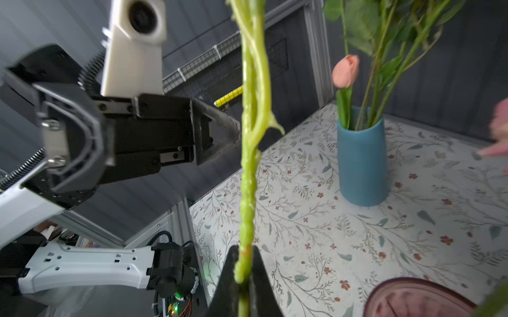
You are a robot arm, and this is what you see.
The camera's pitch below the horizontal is 39°.
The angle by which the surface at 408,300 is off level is 30°.
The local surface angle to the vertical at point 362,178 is 2°.
